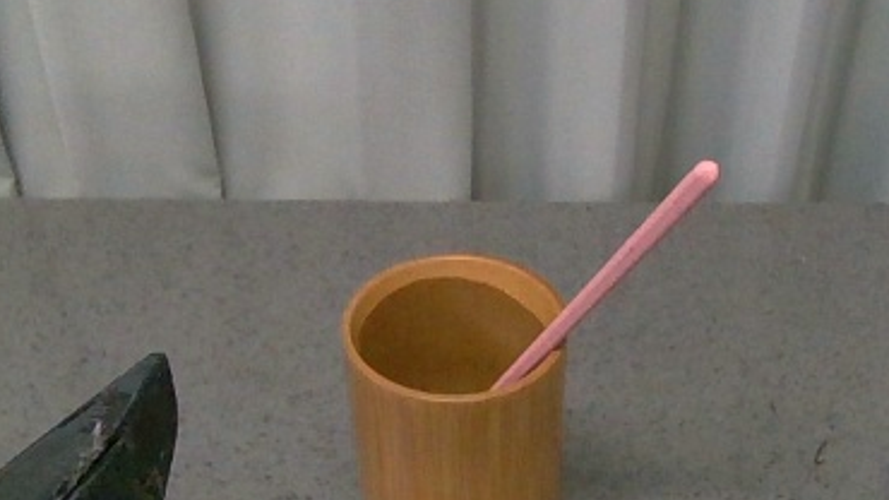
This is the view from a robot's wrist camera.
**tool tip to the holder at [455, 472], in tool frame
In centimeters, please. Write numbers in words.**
One centimetre left, nineteen centimetres down, sixteen centimetres forward.

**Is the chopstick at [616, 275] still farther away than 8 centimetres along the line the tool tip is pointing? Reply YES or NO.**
YES.

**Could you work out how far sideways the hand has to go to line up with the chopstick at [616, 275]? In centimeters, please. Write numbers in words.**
Four centimetres right.

